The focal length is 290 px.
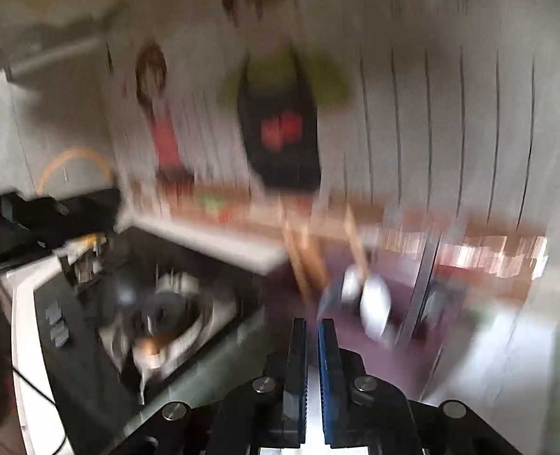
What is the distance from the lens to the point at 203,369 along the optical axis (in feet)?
0.980

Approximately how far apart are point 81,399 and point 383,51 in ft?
1.949

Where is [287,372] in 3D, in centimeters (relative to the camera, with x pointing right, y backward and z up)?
(0.2, -8.2, -4.5)

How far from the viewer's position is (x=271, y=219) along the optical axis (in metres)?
0.538

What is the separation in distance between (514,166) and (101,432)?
57.2 centimetres

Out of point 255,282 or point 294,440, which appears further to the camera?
point 255,282

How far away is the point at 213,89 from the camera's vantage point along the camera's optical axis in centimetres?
48.3

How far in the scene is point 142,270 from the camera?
57.3 centimetres

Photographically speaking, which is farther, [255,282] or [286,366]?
[255,282]

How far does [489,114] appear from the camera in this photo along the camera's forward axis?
0.233m

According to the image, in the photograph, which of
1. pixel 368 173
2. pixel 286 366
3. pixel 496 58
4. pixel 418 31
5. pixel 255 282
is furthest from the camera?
pixel 255 282

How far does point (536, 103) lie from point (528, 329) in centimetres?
26.9

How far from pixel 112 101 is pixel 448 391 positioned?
112.0 cm

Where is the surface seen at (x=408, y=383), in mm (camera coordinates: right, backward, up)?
(101, -191, -124)

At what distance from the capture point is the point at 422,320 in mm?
218

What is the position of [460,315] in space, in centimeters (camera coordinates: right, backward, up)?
(22.6, -30.0, -10.8)

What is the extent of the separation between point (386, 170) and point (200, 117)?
0.384m

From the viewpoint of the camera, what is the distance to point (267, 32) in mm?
358

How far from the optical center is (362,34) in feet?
0.922

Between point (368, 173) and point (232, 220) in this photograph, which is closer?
point (368, 173)

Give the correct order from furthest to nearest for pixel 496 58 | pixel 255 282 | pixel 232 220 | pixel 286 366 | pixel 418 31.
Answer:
pixel 232 220 > pixel 255 282 > pixel 418 31 > pixel 496 58 > pixel 286 366

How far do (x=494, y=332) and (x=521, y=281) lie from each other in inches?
2.95

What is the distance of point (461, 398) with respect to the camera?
0.208 m
